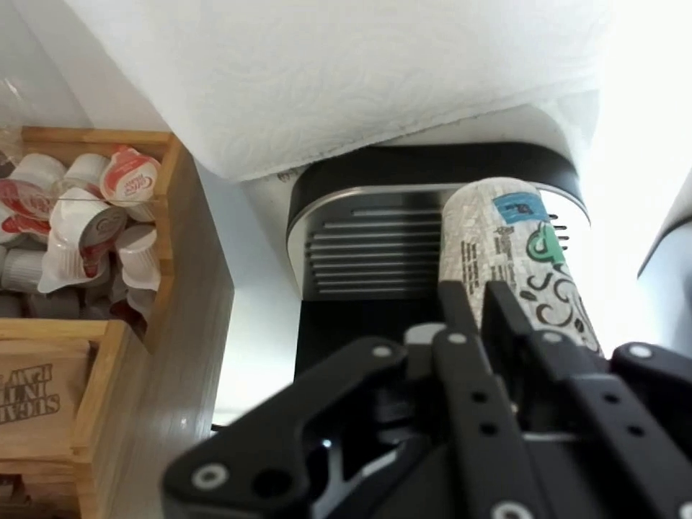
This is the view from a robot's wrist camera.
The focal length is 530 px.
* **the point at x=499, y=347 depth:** 0.149 meters
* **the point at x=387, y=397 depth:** 0.117 meters
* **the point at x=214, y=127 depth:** 0.306 meters
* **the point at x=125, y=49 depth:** 0.278 meters
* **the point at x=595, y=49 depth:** 0.265 meters
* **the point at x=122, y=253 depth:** 0.328 meters
